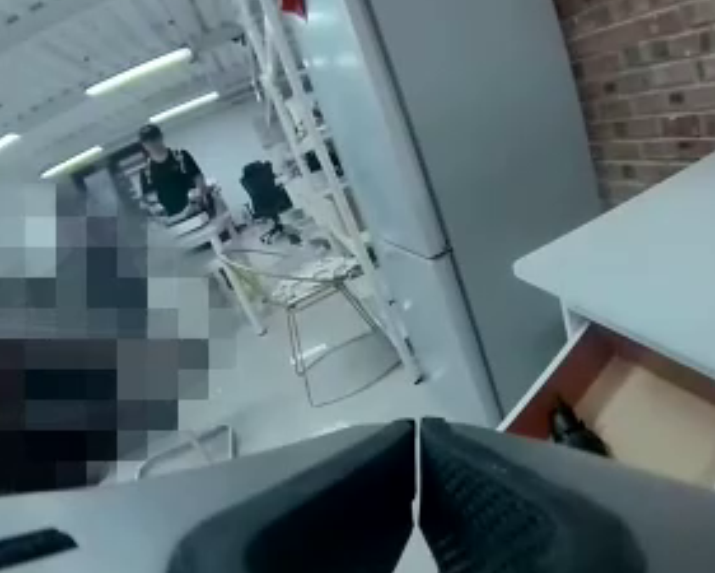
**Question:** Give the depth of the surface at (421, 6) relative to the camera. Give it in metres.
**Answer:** about 0.642 metres

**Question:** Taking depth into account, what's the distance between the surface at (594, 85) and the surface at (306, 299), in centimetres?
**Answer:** about 123.1 centimetres

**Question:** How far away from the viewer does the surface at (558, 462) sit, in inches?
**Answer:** about 3.2 inches

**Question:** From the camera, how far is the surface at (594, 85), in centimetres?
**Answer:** about 79.2 centimetres

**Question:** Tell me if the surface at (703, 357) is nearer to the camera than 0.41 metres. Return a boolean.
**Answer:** true

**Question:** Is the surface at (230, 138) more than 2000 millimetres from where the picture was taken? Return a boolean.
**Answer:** true

